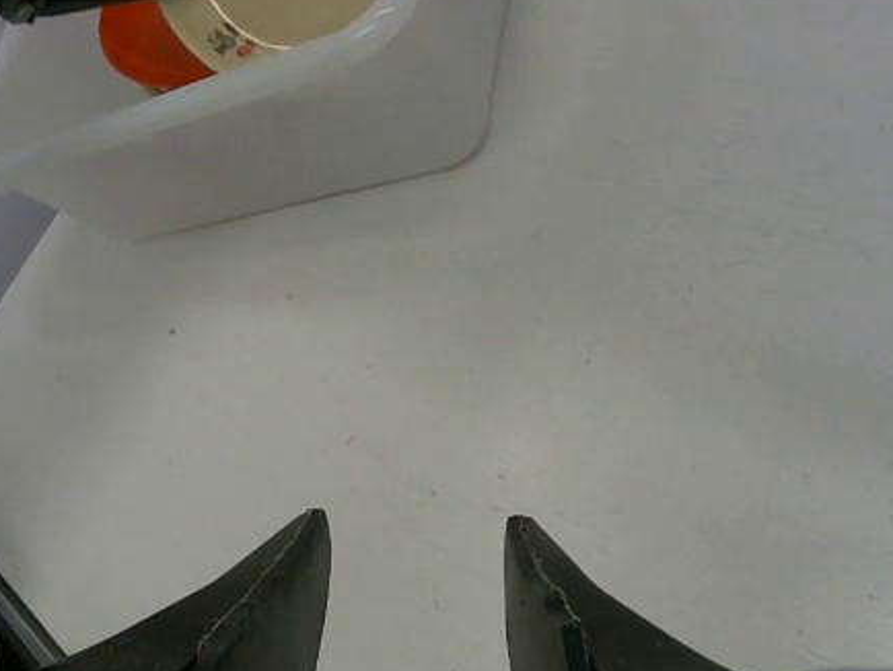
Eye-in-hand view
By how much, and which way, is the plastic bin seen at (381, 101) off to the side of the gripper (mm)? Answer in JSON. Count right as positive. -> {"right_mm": -31}
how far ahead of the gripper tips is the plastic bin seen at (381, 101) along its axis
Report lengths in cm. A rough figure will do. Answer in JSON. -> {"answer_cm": 32}
